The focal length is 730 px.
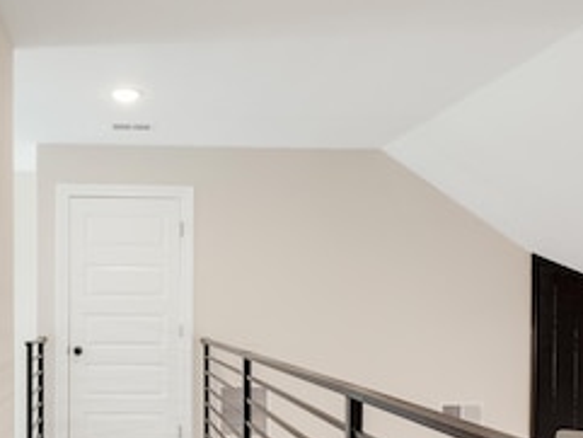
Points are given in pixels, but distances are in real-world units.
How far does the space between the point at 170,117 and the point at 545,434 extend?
3.50m

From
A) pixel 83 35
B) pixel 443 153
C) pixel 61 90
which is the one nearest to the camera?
pixel 83 35

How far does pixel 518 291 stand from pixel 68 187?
131 inches

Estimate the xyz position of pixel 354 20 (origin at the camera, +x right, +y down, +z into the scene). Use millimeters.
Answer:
(217, -762, 2992)

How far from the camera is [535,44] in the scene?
3.39m

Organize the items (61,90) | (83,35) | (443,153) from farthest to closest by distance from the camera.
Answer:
(443,153)
(61,90)
(83,35)

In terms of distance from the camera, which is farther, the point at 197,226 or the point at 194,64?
the point at 197,226

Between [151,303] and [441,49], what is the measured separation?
2543 mm

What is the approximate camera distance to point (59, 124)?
4.32m

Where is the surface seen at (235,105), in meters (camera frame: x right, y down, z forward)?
(-0.33, -0.62, 4.08)

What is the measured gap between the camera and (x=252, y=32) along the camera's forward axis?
3056 millimetres

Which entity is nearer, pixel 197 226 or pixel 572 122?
pixel 572 122

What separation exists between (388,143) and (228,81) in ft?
6.16

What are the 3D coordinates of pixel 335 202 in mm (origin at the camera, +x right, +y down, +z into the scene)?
(269, -109, 5332)

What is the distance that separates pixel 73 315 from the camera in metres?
4.75

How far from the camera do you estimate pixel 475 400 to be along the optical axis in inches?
216

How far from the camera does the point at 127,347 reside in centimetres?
483

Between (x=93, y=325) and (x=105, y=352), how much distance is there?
0.20 m

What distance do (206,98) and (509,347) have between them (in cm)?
305

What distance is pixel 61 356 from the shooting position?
468 centimetres

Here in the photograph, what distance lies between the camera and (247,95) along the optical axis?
3.92m

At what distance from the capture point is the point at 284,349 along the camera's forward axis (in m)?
5.10
